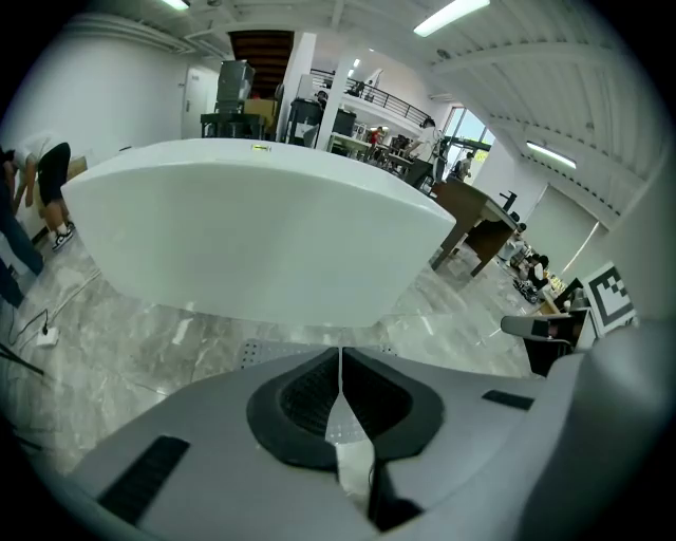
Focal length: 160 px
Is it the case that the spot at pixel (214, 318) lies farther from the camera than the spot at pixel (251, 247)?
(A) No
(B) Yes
B
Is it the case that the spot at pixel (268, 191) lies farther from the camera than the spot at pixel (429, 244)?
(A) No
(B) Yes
A
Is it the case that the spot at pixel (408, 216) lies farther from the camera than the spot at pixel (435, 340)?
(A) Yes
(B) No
B
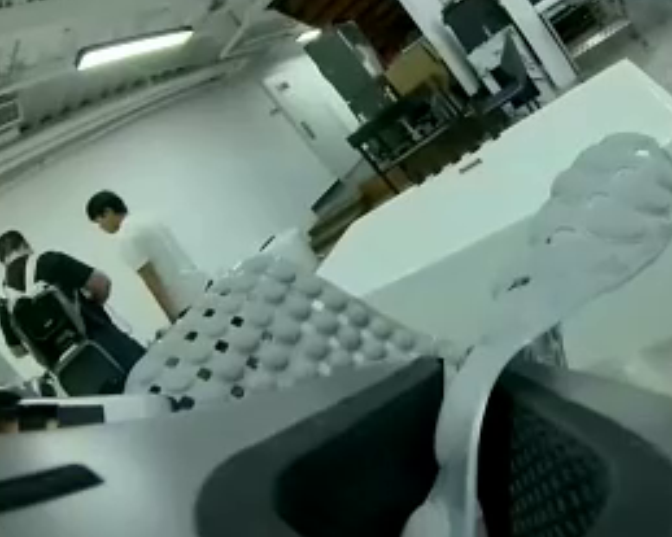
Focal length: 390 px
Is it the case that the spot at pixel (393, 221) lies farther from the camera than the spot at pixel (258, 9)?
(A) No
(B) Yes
A
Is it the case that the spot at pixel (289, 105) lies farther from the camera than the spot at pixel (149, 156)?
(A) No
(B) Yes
B
